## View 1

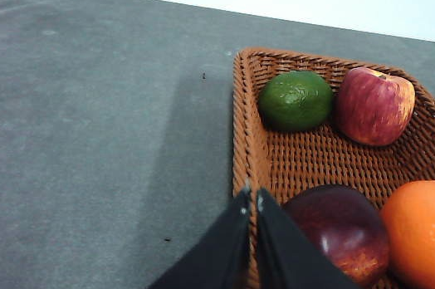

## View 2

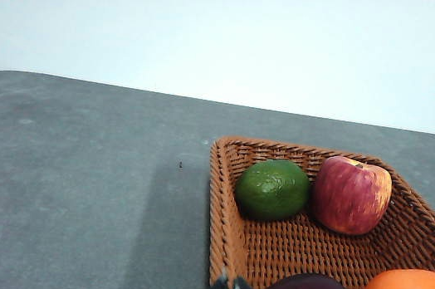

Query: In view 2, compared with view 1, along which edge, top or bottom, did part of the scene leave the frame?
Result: bottom
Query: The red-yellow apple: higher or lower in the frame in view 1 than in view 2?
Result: higher
